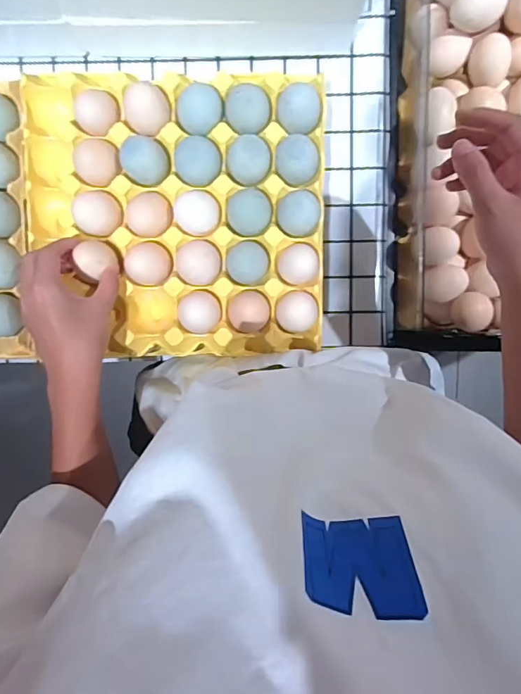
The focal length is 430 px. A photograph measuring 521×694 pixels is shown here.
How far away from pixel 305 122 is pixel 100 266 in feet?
0.79

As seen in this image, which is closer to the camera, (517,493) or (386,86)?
(517,493)

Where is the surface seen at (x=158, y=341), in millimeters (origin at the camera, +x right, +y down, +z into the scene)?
(-110, -6, 461)

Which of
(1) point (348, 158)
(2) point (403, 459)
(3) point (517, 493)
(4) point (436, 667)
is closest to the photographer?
(4) point (436, 667)

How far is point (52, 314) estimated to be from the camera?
1.176 ft

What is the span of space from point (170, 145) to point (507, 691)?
17.84 inches

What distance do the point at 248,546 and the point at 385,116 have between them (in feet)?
1.63

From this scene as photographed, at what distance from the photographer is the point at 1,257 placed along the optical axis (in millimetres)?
418

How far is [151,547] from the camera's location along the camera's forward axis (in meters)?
0.22

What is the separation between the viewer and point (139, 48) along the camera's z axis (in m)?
0.49

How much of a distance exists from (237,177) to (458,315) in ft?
0.90

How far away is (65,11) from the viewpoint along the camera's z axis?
426 mm

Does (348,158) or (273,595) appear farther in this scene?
(348,158)

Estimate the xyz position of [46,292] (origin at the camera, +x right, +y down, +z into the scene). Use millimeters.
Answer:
(-180, -46, 359)

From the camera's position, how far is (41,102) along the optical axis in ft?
1.44

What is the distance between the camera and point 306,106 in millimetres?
413

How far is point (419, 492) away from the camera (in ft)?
0.74

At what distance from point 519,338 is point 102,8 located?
0.49 m

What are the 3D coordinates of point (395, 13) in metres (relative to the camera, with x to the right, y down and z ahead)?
(0.152, -0.376, 0.492)

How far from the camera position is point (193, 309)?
1.415 ft

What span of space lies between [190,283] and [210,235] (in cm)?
5.4

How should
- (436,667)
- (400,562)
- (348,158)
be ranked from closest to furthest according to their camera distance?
1. (436,667)
2. (400,562)
3. (348,158)

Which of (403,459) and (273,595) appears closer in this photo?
(273,595)
